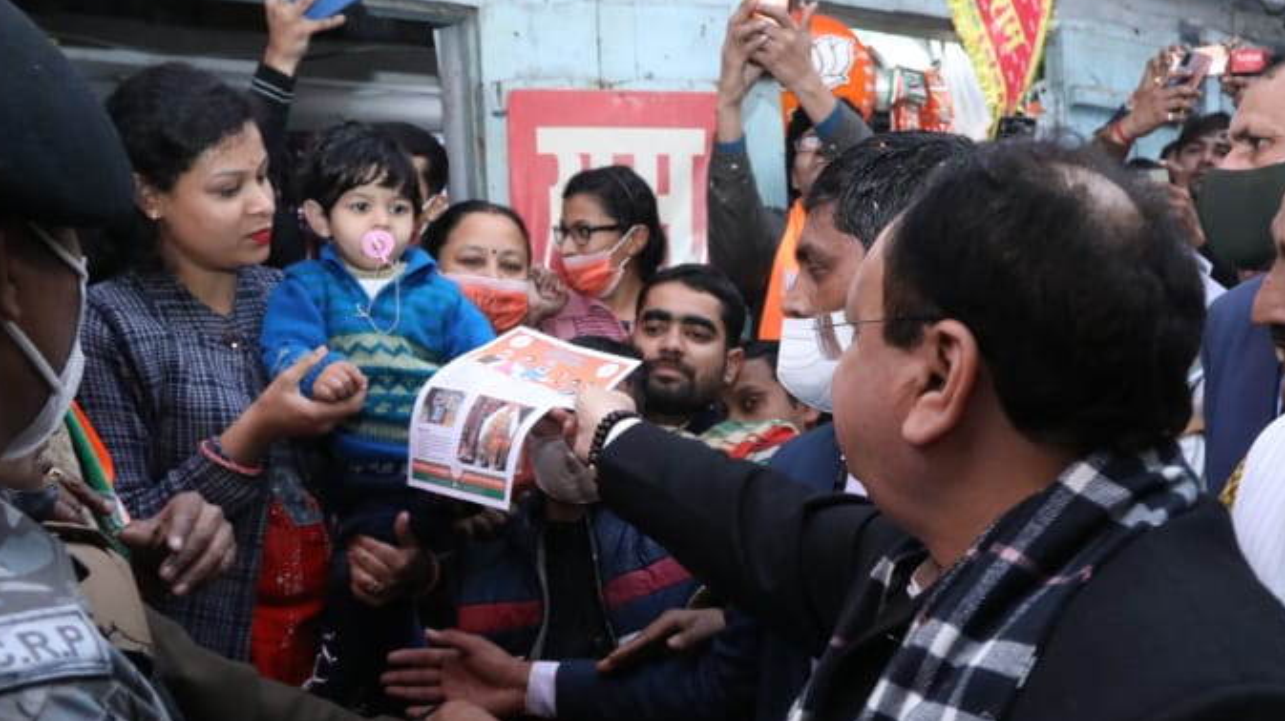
Is it pixel (1041, 462) or the white face mask at (39, 359) that's farther from the camera? Use a full sentence.
Depth comparison of pixel (1041, 462) and the white face mask at (39, 359): the farther is pixel (1041, 462).

Is it the leaflet with photo at (497, 409) or pixel (1024, 325) that's farther from the camera? Use a full sentence.
Depth comparison of the leaflet with photo at (497, 409) and pixel (1024, 325): the farther is the leaflet with photo at (497, 409).

Is it pixel (963, 351) or pixel (655, 487) that's farther from the camera? Use a full sentence.
Depth comparison of pixel (963, 351) and pixel (655, 487): the farther is pixel (655, 487).

Next, the distance between the white face mask at (39, 359) and the leaflet with photo at (497, 409). No need to be exact. Use a full sentence.
The real-world distance between the white face mask at (39, 359) and the leaflet with photo at (497, 409) is approximately 840 mm.

Quick check: how far is pixel (1041, 462) from pixel (963, 351)? No need to be exact. Use a full sentence.
The distance separating pixel (1041, 462) and pixel (963, 351) is roughly 87 mm.

